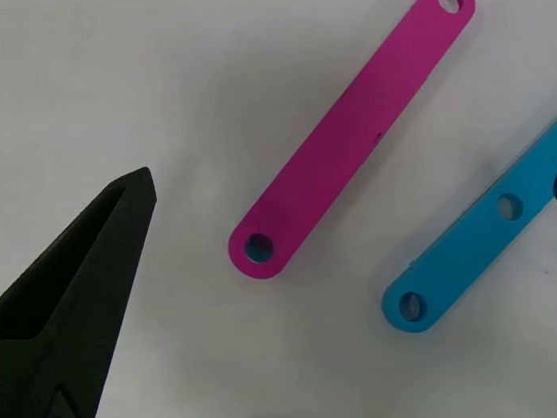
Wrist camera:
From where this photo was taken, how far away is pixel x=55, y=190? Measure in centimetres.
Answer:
around 17.3 centimetres
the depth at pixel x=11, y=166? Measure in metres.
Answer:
around 0.173 metres
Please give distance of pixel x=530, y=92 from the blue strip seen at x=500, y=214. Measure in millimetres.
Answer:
around 52 millimetres
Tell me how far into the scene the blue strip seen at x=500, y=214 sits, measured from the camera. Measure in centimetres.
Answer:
around 18.3 centimetres
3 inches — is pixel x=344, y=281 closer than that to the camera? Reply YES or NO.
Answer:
NO
